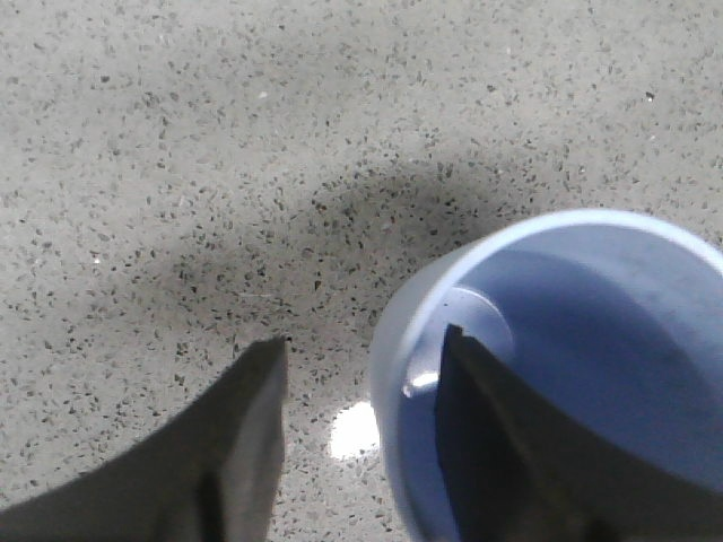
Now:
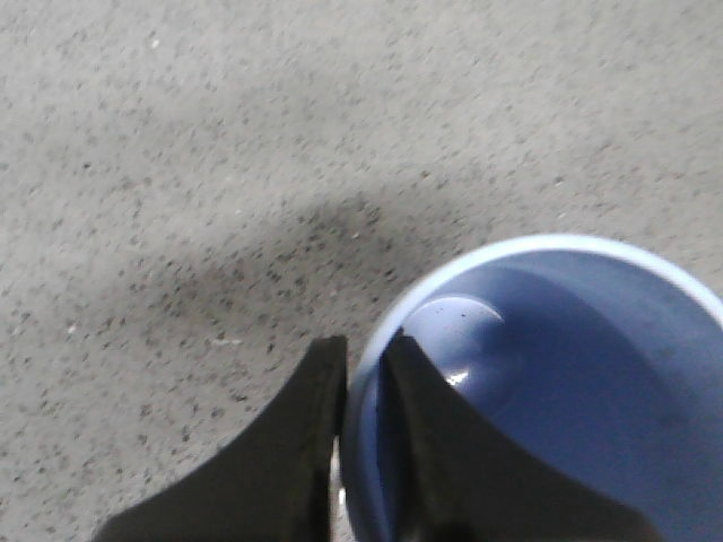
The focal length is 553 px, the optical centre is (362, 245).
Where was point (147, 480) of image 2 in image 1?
hidden
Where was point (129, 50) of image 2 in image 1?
out of view
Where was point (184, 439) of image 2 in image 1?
hidden
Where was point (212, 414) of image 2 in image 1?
hidden
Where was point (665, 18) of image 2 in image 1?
out of view
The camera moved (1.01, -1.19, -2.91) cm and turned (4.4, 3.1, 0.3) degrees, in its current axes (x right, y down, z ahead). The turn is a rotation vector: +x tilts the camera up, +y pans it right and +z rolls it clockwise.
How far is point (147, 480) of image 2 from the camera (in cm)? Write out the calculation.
In image 1: hidden, so can't triangulate
Depth ≈ 21.3 cm
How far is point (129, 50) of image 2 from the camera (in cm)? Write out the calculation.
In image 1: out of view, so can't triangulate
Depth ≈ 23.6 cm
